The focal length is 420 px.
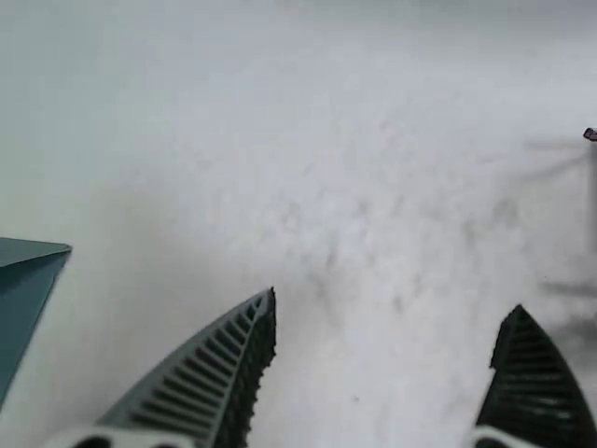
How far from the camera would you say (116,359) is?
18.1 cm

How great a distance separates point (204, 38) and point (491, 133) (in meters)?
0.171

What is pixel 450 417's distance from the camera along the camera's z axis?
0.550 feet

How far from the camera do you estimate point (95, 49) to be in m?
0.256

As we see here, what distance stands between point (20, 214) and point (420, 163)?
202 millimetres

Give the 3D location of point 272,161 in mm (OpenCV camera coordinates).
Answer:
(-9, -30, 219)

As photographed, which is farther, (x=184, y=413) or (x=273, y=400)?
(x=273, y=400)

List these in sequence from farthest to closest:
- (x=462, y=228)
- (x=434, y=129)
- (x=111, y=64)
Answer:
(x=111, y=64), (x=434, y=129), (x=462, y=228)

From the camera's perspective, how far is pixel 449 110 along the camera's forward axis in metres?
0.226

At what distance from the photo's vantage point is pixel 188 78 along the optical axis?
243 mm

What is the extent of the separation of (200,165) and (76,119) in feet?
0.258

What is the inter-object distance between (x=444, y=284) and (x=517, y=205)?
2.15 inches

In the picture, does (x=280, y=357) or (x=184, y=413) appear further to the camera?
(x=280, y=357)

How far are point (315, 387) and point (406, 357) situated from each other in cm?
4.0

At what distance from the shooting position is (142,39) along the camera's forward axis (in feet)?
0.844

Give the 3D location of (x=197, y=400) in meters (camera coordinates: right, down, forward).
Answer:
(-0.019, 0.036, 0.085)

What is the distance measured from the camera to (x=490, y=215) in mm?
201

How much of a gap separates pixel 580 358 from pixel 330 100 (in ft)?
0.548

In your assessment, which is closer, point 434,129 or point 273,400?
point 273,400

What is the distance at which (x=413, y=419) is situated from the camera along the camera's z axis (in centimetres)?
16.8

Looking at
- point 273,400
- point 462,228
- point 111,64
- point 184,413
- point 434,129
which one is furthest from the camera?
point 111,64

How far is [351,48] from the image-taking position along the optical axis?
247 mm

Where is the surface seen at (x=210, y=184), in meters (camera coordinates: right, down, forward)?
(-0.041, -0.018, 0.216)
